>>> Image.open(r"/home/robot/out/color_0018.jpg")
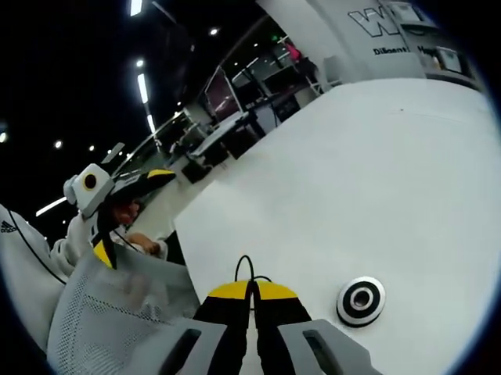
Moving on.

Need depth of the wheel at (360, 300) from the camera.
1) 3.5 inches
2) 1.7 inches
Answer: 1
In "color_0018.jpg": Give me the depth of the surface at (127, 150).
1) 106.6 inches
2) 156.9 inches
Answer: 2
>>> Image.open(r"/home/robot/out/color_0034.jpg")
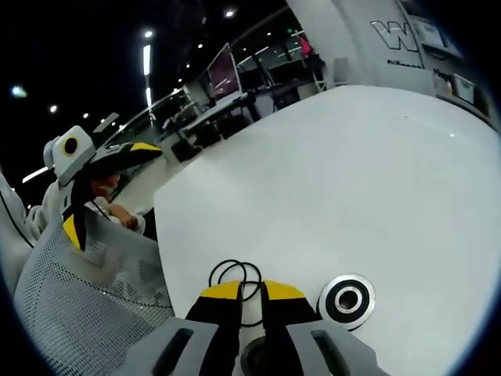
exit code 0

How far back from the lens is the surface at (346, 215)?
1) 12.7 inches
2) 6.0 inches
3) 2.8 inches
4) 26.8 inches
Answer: 2
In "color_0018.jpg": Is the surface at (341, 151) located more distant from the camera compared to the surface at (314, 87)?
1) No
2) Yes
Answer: 1
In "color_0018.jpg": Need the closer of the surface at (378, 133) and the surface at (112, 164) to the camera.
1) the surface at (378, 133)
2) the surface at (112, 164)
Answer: 1
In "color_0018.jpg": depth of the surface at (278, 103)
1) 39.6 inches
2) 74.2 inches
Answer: 2
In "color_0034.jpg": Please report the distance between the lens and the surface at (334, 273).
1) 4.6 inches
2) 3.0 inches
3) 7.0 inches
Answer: 1
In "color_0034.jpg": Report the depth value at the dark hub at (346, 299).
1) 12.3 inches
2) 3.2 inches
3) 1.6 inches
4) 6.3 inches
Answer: 2
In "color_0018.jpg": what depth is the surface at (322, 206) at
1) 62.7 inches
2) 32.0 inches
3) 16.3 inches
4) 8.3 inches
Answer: 4
